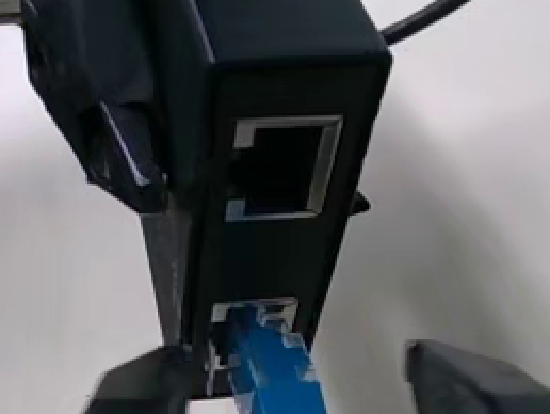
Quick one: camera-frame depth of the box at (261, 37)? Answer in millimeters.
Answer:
Roughly 98 mm.
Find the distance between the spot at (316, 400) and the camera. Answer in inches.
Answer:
Roughly 4.3 in.
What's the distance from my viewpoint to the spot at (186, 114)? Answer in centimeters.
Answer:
Roughly 10.4 cm.
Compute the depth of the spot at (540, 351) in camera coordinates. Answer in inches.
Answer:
Roughly 8.8 in.
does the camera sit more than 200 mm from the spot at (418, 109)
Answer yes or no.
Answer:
Yes.
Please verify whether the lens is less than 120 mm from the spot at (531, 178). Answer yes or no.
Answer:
No.
